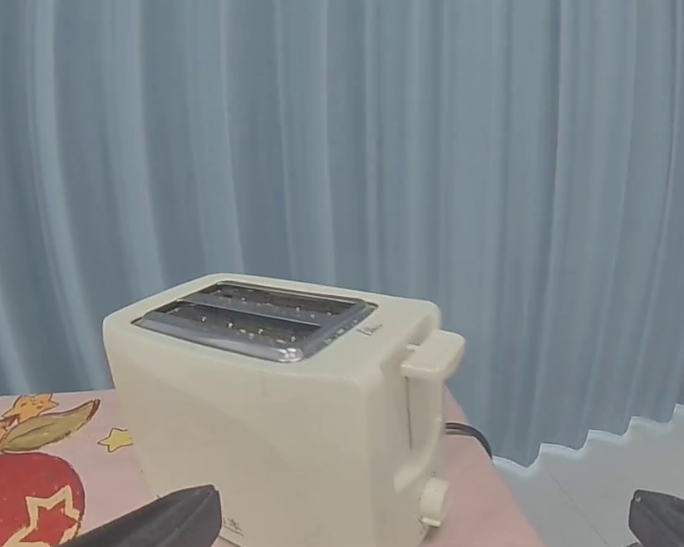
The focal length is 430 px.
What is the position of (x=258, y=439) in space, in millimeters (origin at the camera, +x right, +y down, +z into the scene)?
(-46, 87, 223)

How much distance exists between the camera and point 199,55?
86.1 cm

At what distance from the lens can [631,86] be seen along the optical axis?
0.957 m

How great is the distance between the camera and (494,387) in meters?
1.194

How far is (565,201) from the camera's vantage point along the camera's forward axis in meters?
1.028

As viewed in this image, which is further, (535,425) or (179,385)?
(535,425)

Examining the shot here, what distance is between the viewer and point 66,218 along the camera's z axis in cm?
91.7

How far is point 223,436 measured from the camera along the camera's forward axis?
9.34 inches

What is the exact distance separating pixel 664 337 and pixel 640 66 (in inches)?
36.00

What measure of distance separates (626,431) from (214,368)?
164.4cm

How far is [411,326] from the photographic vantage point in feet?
0.812

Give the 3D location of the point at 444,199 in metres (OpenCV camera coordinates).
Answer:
(0.246, -0.183, 1.027)

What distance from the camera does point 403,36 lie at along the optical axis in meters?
0.896

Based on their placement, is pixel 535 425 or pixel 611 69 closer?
pixel 611 69

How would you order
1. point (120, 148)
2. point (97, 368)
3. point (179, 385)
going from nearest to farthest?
point (179, 385) → point (120, 148) → point (97, 368)

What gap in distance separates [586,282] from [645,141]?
452 millimetres

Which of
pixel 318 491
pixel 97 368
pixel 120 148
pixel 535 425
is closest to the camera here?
pixel 318 491

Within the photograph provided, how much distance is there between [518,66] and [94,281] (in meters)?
1.124

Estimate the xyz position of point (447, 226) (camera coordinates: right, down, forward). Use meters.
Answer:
(0.258, -0.117, 1.044)

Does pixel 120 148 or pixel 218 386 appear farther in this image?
pixel 120 148

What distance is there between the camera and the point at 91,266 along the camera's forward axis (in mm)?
959

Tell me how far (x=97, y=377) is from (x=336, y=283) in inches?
26.08

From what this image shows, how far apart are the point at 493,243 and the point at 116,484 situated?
946mm
